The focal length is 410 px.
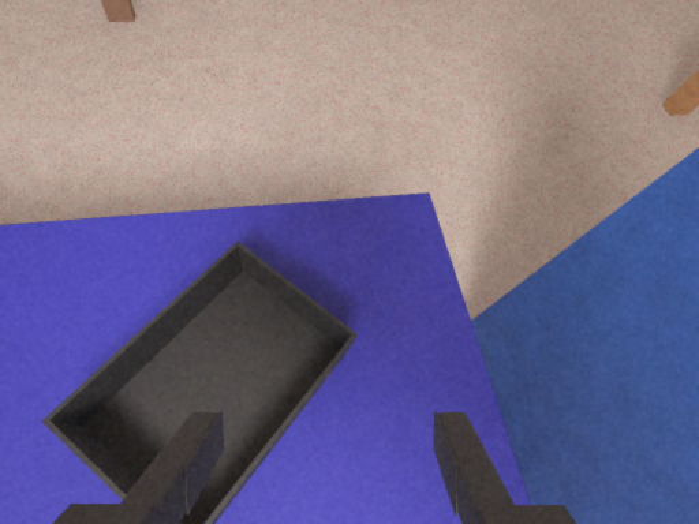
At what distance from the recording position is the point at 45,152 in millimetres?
1106

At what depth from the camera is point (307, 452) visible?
0.283m

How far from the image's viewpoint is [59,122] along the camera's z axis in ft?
3.791

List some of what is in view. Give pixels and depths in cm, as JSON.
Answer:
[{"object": "tray", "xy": [206, 365], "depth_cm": 29.6}]

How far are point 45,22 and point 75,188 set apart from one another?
0.684 m

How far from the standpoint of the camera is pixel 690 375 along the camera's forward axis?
0.478 m

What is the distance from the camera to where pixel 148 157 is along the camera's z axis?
1.146 meters

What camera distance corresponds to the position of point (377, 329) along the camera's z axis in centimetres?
33.0

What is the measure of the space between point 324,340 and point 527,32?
186.3 centimetres

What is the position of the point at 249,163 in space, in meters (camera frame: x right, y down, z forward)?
(-0.293, -0.289, 1.189)

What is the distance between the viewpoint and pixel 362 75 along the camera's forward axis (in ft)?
4.670

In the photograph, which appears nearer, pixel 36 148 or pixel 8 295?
pixel 8 295

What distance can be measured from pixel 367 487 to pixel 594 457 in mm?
538

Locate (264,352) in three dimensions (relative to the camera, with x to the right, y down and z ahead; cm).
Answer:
(-6.4, 6.8, 30.6)

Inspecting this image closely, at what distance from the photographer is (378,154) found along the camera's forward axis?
1.275 meters

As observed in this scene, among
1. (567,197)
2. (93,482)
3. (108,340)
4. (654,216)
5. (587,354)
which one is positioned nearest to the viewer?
(93,482)

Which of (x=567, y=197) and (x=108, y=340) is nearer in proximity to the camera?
(x=108, y=340)

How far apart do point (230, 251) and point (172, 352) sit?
0.280 ft
